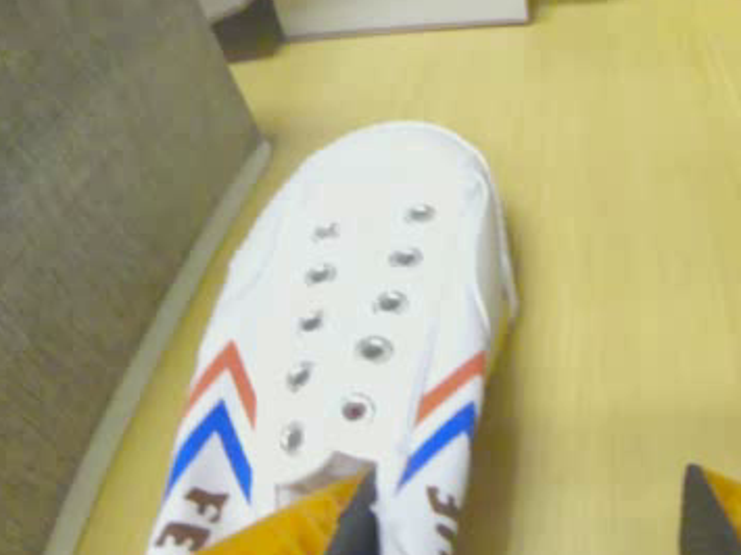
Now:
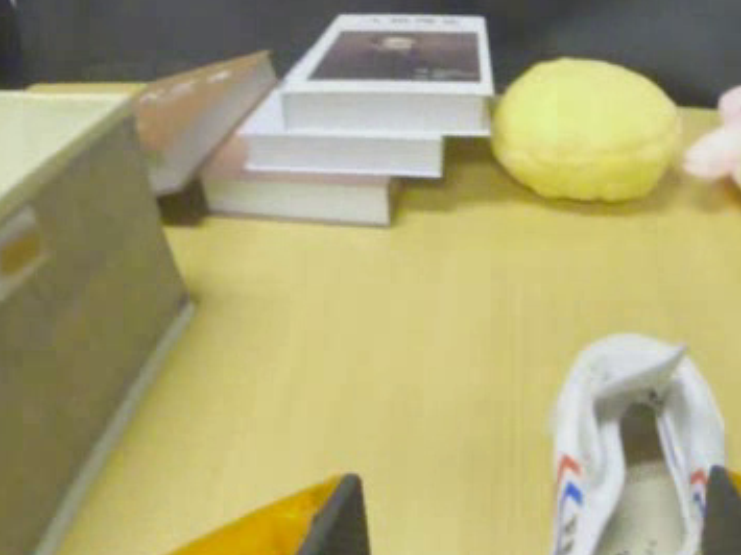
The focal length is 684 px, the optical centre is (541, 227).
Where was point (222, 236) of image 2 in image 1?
[305, 63]
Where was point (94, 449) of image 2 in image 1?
[123, 366]
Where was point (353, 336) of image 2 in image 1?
[508, 157]
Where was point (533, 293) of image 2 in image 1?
out of view
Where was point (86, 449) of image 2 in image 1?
[108, 368]
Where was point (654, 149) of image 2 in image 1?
out of view
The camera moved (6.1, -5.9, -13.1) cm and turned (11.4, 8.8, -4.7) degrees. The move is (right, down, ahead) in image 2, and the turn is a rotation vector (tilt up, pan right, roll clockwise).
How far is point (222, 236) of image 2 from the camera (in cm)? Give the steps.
In image 1: (305, 63)
Lens distortion: too large to triangulate
Estimated depth ≈ 49.3 cm
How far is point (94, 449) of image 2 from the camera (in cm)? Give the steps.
In image 1: (123, 366)
Lens distortion: too large to triangulate
Estimated depth ≈ 30.1 cm
